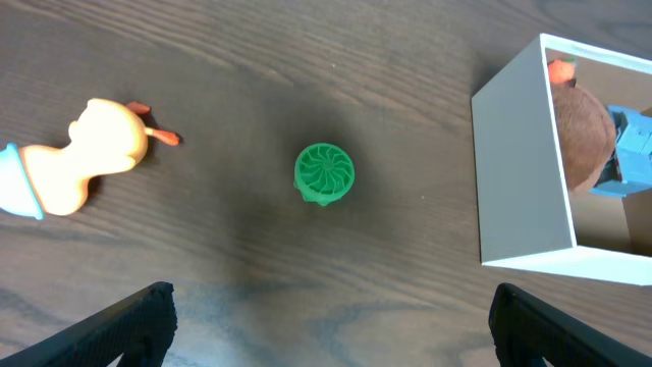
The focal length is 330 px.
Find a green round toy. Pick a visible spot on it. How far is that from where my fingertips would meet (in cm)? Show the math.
Where the fingertips would meet: at (325, 301), depth ≈ 9.5 cm
Green round toy: at (324, 173), depth ≈ 27.9 cm
Ahead = object depth − fingertip depth = 27.9 − 9.5 = 18.4 cm
Right of the fingertips ≈ -0.2 cm
Down from the fingertips ≈ -4.2 cm
Total distance = √(ahead² + right² + down²) = √(18.4² + (-0.2)² + (-4.2)²) = 18.9 cm
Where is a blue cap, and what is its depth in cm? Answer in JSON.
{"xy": [18, 202], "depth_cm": 21.7}
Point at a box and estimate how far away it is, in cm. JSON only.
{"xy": [553, 232], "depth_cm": 23.4}
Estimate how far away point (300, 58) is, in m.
0.34
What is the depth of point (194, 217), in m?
0.27
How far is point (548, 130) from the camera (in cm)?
25.1
